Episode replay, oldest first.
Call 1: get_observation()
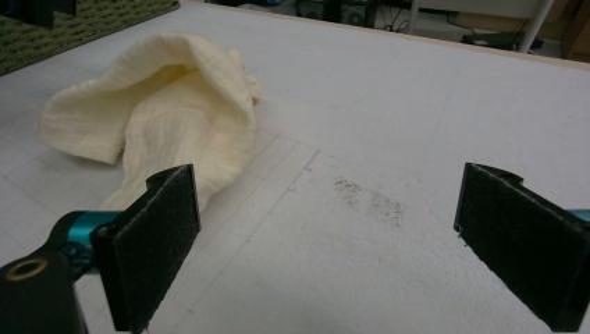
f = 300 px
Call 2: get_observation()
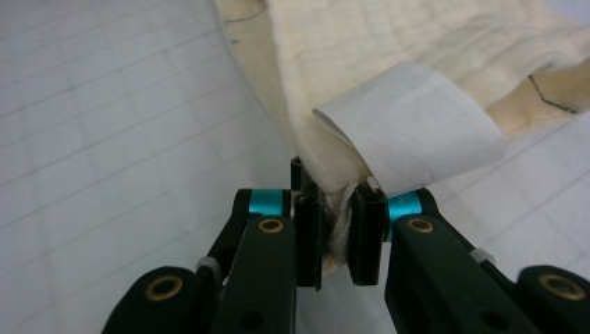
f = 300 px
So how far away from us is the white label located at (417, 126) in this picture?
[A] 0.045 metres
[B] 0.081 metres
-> [B] 0.081 metres
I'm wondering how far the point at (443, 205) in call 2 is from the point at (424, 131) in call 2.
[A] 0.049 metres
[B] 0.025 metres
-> [A] 0.049 metres
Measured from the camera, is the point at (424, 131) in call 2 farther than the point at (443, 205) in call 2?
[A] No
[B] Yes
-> [A] No
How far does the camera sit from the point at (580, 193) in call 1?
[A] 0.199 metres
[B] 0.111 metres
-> [A] 0.199 metres
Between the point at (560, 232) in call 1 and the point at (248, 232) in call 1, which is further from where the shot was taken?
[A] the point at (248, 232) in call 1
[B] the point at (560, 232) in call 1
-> [A] the point at (248, 232) in call 1
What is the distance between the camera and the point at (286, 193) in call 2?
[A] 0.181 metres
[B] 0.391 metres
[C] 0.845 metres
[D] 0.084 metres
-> [D] 0.084 metres
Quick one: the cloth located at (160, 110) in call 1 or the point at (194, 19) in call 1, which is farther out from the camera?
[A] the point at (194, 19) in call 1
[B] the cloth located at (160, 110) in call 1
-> [A] the point at (194, 19) in call 1
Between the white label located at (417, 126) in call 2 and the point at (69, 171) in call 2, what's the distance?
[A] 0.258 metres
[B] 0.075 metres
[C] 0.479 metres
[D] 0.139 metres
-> [D] 0.139 metres
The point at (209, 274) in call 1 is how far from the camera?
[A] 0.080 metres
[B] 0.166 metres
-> [B] 0.166 metres
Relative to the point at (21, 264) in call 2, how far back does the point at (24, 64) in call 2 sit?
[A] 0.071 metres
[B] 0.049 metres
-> [B] 0.049 metres
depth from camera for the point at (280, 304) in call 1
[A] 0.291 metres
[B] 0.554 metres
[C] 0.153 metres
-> [C] 0.153 metres
